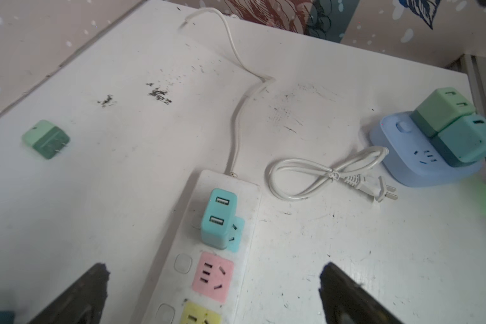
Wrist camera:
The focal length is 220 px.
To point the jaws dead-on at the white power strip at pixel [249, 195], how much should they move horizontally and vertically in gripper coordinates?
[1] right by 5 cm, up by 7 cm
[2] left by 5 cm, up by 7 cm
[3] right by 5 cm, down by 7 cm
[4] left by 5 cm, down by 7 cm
[3]

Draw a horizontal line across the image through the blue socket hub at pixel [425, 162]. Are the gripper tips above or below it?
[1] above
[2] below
[2]

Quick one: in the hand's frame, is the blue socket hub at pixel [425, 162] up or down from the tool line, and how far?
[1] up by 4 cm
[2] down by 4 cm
[2]

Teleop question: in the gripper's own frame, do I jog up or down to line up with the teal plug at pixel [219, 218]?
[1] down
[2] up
[1]

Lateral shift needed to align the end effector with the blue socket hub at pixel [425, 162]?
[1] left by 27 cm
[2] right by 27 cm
[2]

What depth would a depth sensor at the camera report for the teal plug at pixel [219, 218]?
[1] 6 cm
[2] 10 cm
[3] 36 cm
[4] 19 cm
[4]

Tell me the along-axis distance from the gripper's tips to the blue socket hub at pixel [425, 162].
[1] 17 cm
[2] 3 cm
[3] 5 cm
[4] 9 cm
[1]

